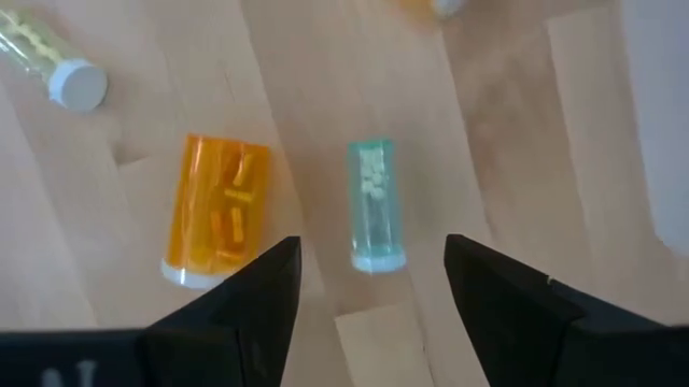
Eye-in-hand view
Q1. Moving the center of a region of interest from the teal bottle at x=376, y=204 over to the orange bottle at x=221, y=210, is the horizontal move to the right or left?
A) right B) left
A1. B) left

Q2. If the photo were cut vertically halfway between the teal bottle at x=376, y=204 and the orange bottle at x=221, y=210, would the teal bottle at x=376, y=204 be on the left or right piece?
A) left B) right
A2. B) right

